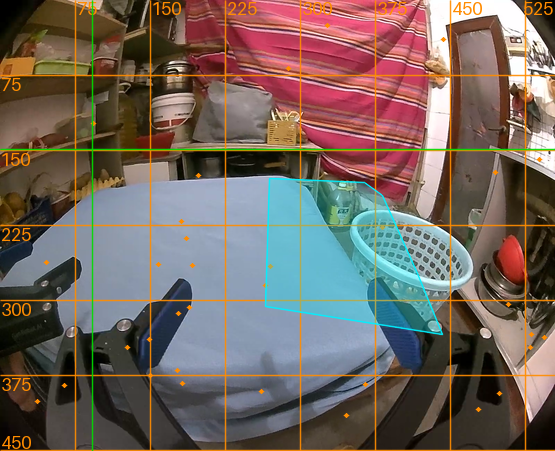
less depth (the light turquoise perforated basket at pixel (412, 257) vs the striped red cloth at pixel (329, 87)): light turquoise perforated basket
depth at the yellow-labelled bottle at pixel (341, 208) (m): 1.36
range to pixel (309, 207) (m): 0.48
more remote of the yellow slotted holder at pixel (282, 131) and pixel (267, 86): pixel (267, 86)
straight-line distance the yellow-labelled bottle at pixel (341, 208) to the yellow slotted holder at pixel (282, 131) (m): 0.63
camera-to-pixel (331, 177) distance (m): 1.49
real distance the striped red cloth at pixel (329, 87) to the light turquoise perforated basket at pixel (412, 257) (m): 1.29
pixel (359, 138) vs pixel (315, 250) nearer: pixel (315, 250)
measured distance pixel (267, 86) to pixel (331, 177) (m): 0.79
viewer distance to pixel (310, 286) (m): 0.26
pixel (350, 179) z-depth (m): 1.54
